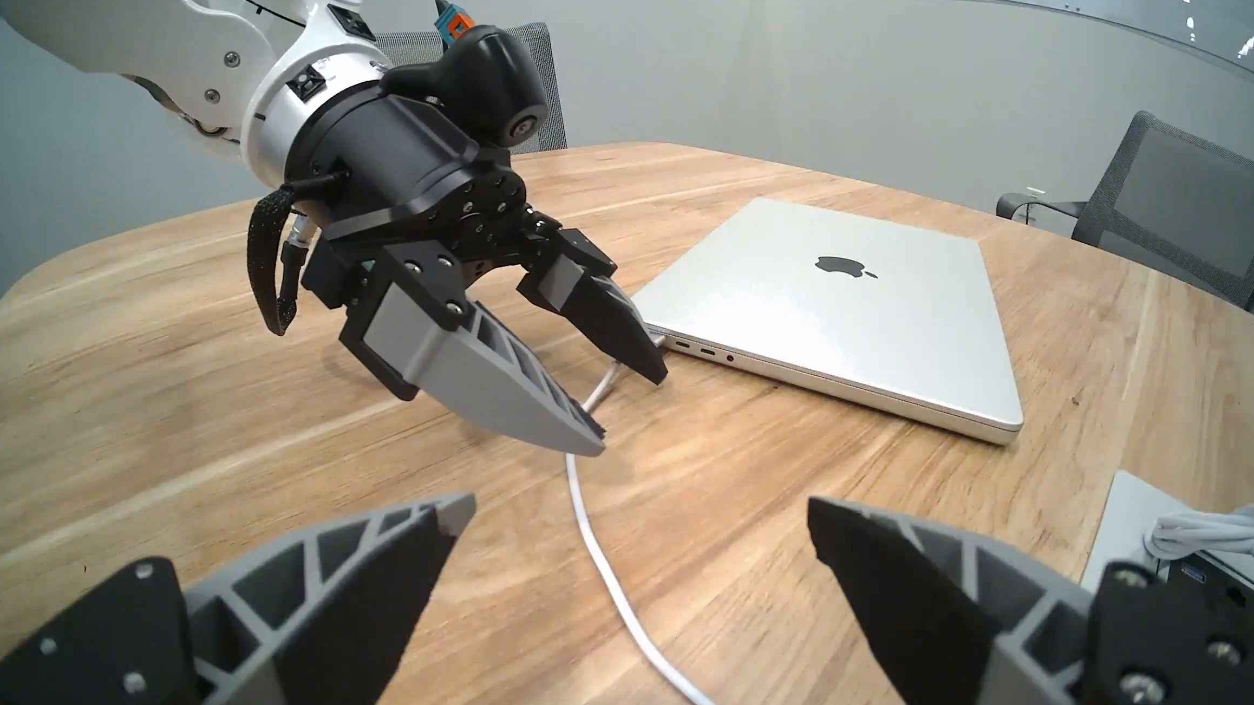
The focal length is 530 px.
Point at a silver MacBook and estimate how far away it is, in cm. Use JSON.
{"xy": [868, 312], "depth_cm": 32.2}
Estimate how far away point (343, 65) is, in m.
0.199
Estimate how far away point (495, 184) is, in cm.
21.2
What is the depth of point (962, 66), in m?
1.915
